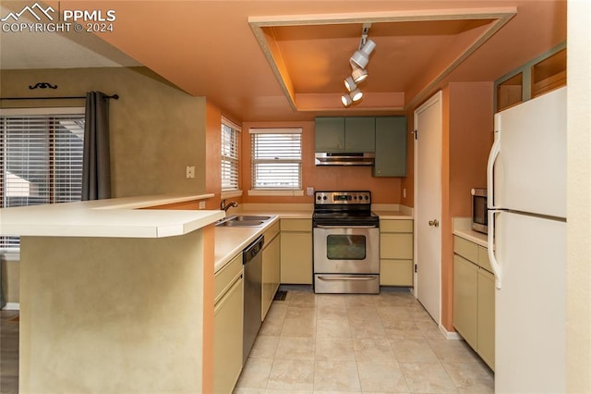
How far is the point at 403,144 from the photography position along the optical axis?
384cm

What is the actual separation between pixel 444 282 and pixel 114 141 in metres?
3.34

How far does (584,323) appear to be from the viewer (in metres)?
0.77

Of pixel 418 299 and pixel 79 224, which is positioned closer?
pixel 79 224

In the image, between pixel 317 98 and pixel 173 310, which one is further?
pixel 317 98

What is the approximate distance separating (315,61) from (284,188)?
2042 millimetres

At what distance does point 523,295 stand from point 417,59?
1.95 m

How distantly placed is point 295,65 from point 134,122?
5.42ft

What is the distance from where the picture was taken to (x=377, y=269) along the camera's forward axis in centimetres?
357

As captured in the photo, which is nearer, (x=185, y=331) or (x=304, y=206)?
(x=185, y=331)

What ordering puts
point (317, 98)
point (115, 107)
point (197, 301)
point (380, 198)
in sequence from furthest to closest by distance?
point (380, 198) > point (317, 98) > point (115, 107) > point (197, 301)

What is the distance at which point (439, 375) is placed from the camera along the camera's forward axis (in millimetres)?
2078

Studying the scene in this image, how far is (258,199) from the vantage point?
4.35 metres

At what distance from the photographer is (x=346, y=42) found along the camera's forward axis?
7.27ft

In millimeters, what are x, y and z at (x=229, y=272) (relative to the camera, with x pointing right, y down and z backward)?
(-360, 410, -1683)

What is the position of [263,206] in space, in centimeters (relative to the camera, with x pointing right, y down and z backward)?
(-45, 14, -432)

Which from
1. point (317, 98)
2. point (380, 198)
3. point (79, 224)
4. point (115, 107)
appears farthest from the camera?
point (380, 198)

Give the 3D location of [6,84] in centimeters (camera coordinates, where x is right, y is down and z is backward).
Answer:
(-292, -113, -311)

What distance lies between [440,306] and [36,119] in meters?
4.34

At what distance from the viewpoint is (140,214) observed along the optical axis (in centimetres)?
127

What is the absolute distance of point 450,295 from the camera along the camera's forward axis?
2623 millimetres

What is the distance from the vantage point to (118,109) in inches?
118

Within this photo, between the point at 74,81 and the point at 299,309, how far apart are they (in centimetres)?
321
